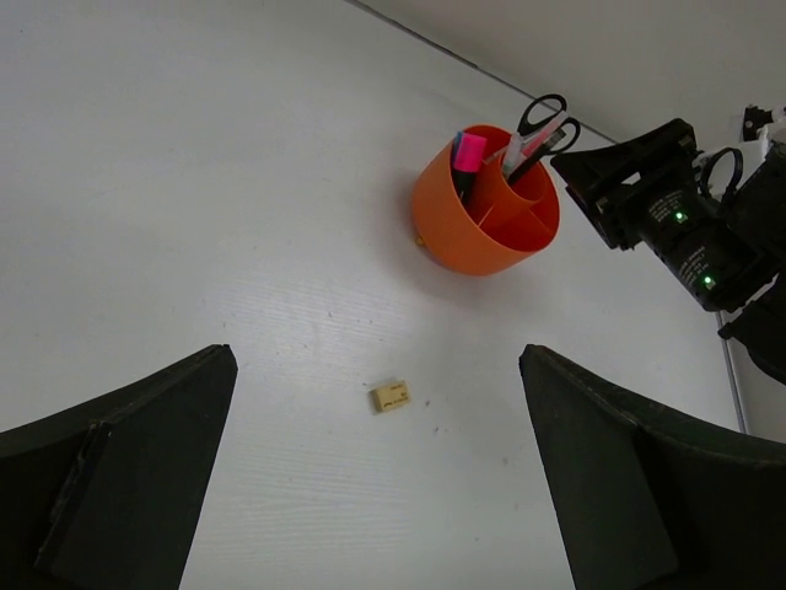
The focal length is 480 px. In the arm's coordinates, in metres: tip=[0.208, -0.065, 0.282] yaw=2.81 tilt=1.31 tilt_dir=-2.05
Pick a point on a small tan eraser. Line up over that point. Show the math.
Small tan eraser: pixel (391, 396)
Going straight down, the gripper lands at: (226, 439)
Offset right in the image ≈ 0.143 m
Offset up in the image ≈ 0.044 m
Image right, in the arm's axes = (cos(yaw), sin(yaw)) = (cos(2.81), sin(2.81)) = (-0.946, 0.326)
Image up, in the arm's axes = (-sin(yaw), cos(yaw)) = (-0.326, -0.946)
Move = offset right · image right + offset up · image up = 0.143 · (-0.946, 0.326) + 0.044 · (-0.326, -0.946) = (-0.150, 0.005) m
Goal = tip + move = (0.208, -0.065) + (-0.150, 0.005) = (0.058, -0.060) m
Distance to move = √((-0.150)² + 0.005²) = 0.150 m
Lined up already (within 0.02 m)? 0.150 ≥ 0.02, so no
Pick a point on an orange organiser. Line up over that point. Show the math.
Orange organiser: pixel (506, 224)
Going straight down, the gripper lands at: (226, 439)
Offset right in the image ≈ 0.249 m
Offset up in the image ≈ 0.223 m
Image right, in the arm's axes = (cos(yaw), sin(yaw)) = (cos(2.81), sin(2.81)) = (-0.946, 0.326)
Image up, in the arm's axes = (-sin(yaw), cos(yaw)) = (-0.326, -0.946)
Move = offset right · image right + offset up · image up = 0.249 · (-0.946, 0.326) + 0.223 · (-0.326, -0.946) = (-0.308, -0.130) m
Goal = tip + move = (0.208, -0.065) + (-0.308, -0.130) = (-0.100, -0.195) m
Distance to move = √((-0.308)² + (-0.130)²) = 0.334 m
Lined up already (within 0.02 m)? 0.334 ≥ 0.02, so no
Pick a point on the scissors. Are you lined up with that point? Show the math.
Scissors: pixel (538, 125)
Going straight down, the gripper lands at: (226, 439)
Offset right in the image ≈ 0.267 m
Offset up in the image ≈ 0.326 m
Image right, in the arm's axes = (cos(yaw), sin(yaw)) = (cos(2.81), sin(2.81)) = (-0.946, 0.326)
Image up, in the arm's axes = (-sin(yaw), cos(yaw)) = (-0.326, -0.946)
Move = offset right · image right + offset up · image up = 0.267 · (-0.946, 0.326) + 0.326 · (-0.326, -0.946) = (-0.359, -0.221) m
Goal = tip + move = (0.208, -0.065) + (-0.359, -0.221) = (-0.151, -0.286) m
Distance to move = √((-0.359)² + (-0.221)²) = 0.422 m
Lined up (within 0.02 m)? 0.422 ≥ 0.02, so no
